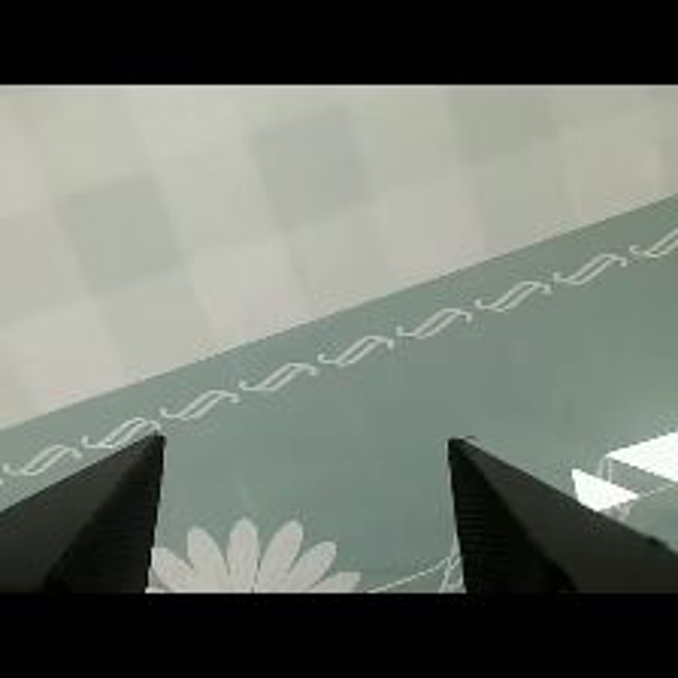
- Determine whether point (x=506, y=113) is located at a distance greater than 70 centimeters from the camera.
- No
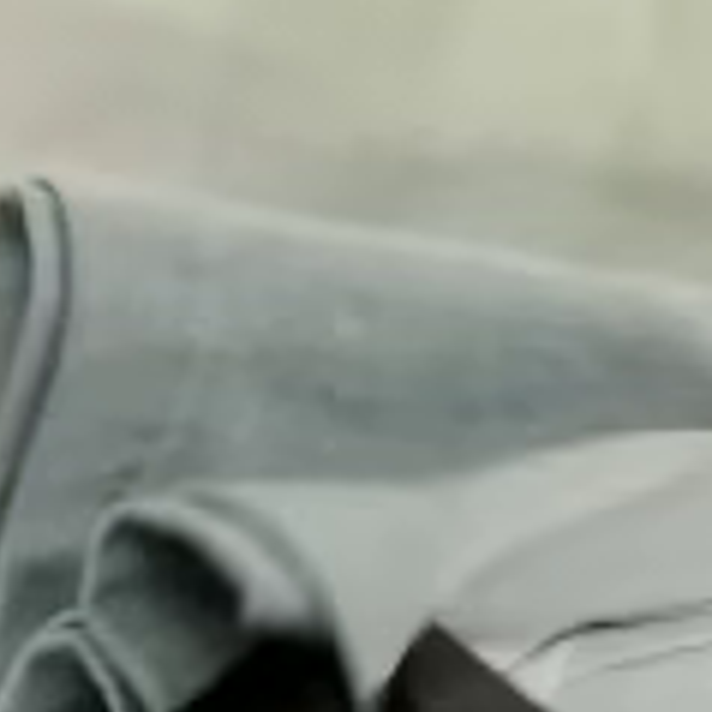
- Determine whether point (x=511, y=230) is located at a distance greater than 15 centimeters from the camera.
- Yes
